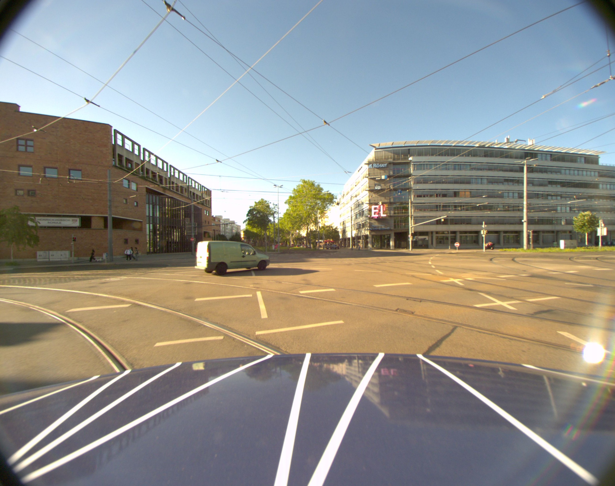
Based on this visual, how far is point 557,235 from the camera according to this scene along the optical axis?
57058 mm

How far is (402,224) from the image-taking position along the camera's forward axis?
52.7 metres

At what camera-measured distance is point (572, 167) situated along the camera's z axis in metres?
56.8

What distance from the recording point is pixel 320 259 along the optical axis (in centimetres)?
2295

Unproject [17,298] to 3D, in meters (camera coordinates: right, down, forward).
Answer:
(-9.76, 1.78, 7.23)

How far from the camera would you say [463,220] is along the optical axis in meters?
51.6

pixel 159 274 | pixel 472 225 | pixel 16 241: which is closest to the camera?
pixel 159 274

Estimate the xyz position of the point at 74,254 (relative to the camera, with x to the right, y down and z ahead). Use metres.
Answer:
(-33.65, 1.23, 30.98)

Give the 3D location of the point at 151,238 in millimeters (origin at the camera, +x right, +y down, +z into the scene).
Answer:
(-30132, -1244, 41353)

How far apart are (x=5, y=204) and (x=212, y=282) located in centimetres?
4104

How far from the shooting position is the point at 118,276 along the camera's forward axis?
40.0ft

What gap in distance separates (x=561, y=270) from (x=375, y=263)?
10192 millimetres

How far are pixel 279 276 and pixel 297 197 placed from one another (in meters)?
47.6

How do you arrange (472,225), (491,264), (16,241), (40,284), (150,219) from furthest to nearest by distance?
(472,225) > (150,219) > (16,241) > (491,264) > (40,284)

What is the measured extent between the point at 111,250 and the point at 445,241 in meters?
63.3

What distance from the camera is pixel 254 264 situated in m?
12.6

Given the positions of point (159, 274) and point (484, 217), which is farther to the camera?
point (484, 217)

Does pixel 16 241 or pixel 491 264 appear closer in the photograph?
pixel 491 264

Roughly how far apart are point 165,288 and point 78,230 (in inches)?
1404

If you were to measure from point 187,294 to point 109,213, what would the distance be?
3638cm

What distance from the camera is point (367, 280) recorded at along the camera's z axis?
9693 millimetres

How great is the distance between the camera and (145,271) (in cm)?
1474

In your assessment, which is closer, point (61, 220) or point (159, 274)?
point (159, 274)
